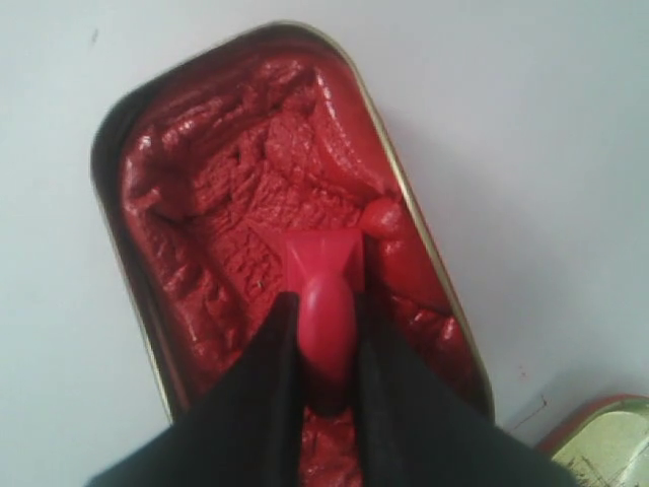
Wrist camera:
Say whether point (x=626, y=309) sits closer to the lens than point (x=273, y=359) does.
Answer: nope
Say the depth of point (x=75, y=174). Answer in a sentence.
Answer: In this image, the depth of point (x=75, y=174) is roughly 0.176 m.
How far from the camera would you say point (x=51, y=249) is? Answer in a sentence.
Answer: The camera is separated from point (x=51, y=249) by 0.177 m.
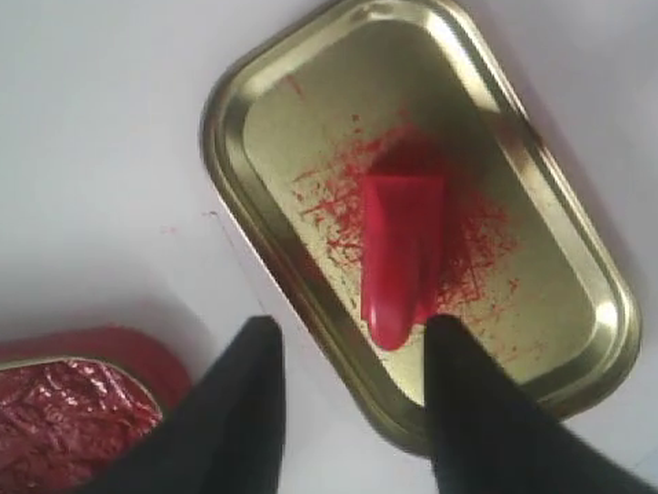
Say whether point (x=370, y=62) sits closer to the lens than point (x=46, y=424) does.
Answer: yep
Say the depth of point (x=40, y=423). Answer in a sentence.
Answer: In this image, the depth of point (x=40, y=423) is roughly 0.229 m.
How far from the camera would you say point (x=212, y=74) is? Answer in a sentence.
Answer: The camera is separated from point (x=212, y=74) by 0.202 m.
